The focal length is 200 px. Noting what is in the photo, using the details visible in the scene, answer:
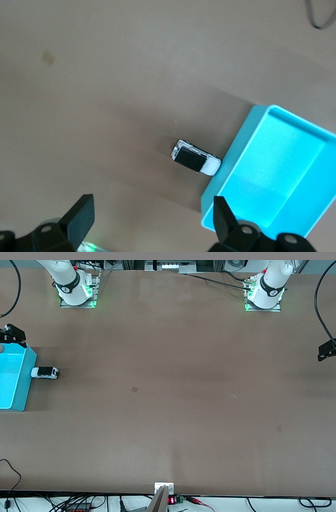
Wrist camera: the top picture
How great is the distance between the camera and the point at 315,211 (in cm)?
47.7

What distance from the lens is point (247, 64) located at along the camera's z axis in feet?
1.618

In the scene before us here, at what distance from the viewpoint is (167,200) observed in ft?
1.899

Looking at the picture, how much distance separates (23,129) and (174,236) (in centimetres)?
52.5

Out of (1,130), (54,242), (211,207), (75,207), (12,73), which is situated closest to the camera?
(54,242)

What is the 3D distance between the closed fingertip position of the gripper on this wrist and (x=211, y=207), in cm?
34.9

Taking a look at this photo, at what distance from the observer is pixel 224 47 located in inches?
19.17

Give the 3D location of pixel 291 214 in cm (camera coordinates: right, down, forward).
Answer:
(32.5, 23.2, 53.5)

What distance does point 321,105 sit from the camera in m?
0.508

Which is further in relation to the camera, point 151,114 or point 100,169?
point 100,169

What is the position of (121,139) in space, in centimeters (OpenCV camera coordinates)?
(-12.9, 3.4, 54.4)

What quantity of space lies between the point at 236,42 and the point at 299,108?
23.4 cm

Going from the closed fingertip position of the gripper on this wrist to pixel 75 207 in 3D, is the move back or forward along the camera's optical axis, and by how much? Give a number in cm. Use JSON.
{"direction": "back", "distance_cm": 3.6}

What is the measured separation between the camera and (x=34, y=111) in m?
0.534

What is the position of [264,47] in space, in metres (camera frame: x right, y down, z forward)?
(0.229, -0.192, 0.483)

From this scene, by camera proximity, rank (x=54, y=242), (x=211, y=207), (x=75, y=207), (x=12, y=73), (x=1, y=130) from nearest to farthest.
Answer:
(x=54, y=242)
(x=75, y=207)
(x=211, y=207)
(x=12, y=73)
(x=1, y=130)

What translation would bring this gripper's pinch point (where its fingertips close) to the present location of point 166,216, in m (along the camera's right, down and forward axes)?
(0.002, 0.202, 0.426)

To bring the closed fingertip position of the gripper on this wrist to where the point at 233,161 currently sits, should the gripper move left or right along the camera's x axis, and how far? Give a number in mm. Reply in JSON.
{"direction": "right", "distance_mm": 158}

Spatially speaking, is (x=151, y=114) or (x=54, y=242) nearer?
(x=54, y=242)

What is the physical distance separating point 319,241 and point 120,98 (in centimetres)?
70.1

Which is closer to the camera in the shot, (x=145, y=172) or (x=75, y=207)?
(x=75, y=207)

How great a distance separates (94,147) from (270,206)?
520 millimetres

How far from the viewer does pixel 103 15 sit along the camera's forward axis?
479mm

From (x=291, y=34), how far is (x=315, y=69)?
10.6 centimetres

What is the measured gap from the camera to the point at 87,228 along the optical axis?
14.0 cm

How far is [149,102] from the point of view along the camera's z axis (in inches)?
20.49

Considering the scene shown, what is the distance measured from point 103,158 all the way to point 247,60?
1.479ft
